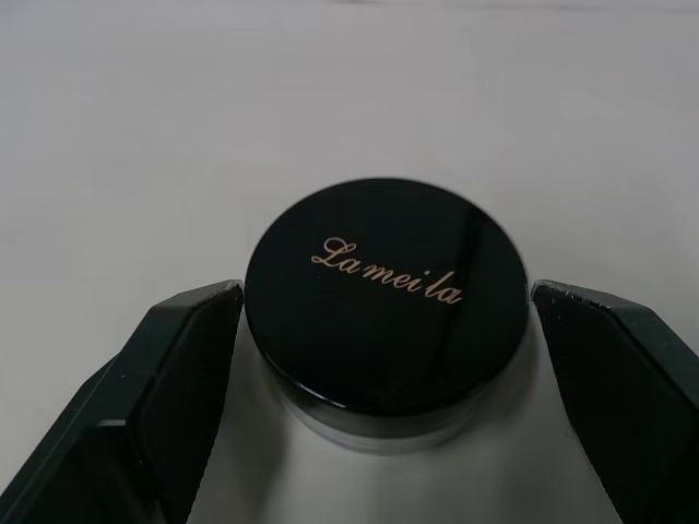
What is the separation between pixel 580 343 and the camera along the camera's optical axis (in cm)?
7.7

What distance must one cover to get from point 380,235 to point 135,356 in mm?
49

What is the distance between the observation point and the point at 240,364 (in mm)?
96

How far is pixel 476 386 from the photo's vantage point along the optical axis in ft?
0.233

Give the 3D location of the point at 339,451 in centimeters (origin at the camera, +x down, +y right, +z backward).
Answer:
(4.0, -0.2, -8.8)

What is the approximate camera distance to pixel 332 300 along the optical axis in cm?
7.9

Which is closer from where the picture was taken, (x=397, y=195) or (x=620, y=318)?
(x=620, y=318)

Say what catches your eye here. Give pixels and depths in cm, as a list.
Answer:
- black compact [384,310]: 7.7 cm

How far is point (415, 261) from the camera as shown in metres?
0.083

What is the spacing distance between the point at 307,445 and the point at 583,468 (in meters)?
0.054

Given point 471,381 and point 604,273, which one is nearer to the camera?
point 471,381

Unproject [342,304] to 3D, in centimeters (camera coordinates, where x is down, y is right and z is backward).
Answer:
(0.8, -0.1, -7.8)

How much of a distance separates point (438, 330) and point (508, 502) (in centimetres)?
3.7

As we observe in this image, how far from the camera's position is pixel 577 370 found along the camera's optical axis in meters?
0.078

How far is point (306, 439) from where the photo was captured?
0.089 m

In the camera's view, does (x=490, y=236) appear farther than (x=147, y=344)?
Yes

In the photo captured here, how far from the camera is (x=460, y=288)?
0.261 ft
